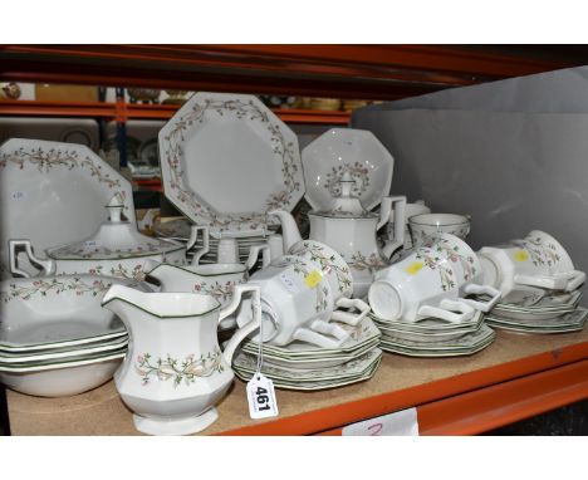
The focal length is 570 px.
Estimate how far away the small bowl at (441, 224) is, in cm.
111.2
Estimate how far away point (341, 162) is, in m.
1.39
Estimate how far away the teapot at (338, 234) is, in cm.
97.6
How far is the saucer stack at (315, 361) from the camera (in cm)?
71.1
